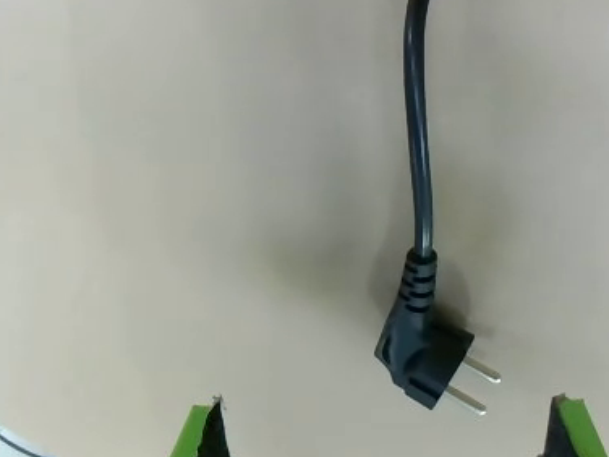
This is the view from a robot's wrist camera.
Need to know how much deeper the spot at (97, 221) is than the spot at (438, 159).
1: 2.9 centimeters
2: 4.5 centimeters
Answer: 2: 4.5 centimeters
How far is it from the spot at (298, 235) over to the spot at (438, 159)?
1: 3.3 centimeters
2: 1.7 centimeters
3: 6.5 centimeters
Answer: 3: 6.5 centimeters
Give me the range from the camera to the spot at (298, 235).
1: 35.5 centimeters
2: 51.5 centimeters
3: 24.4 centimeters
4: 74.9 centimeters
Answer: 3: 24.4 centimeters
Tell me the distance from the viewpoint to the spot at (54, 85).
1: 24.7 centimeters
2: 12.8 centimeters
3: 6.7 centimeters
Answer: 1: 24.7 centimeters
Out of the spot at (525, 127) and the spot at (585, 456), which is closer in?
1: the spot at (585, 456)
2: the spot at (525, 127)
Answer: 1: the spot at (585, 456)
Estimate how far from the lens the spot at (467, 123) is.
1: 34.6 centimeters
2: 56.3 centimeters
3: 13.0 centimeters
4: 21.2 centimeters
Answer: 4: 21.2 centimeters
